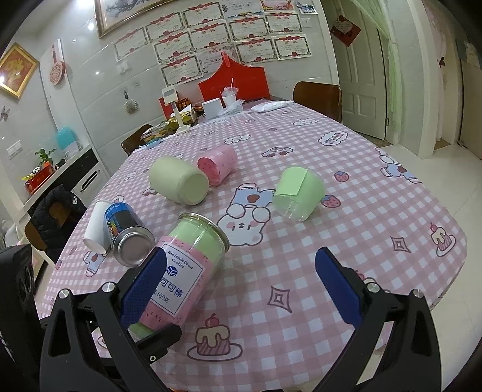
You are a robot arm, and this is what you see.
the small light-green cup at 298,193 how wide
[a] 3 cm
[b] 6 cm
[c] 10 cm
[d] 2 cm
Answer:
b
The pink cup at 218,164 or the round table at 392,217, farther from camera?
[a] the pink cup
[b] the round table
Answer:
a
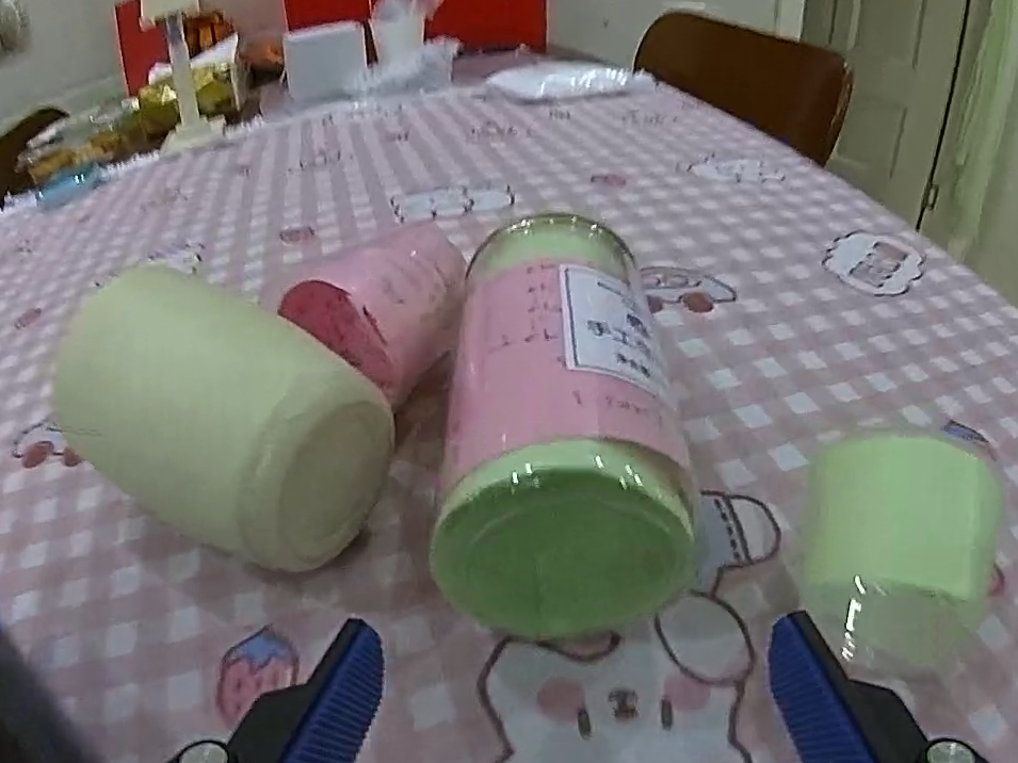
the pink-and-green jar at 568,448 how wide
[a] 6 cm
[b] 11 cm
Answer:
a
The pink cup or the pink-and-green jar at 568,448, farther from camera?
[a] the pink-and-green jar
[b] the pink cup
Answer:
b
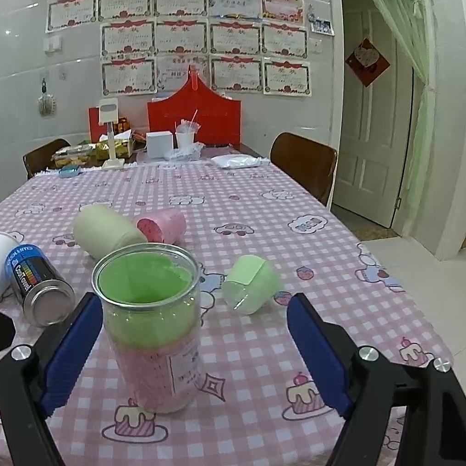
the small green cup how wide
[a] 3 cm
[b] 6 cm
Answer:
b
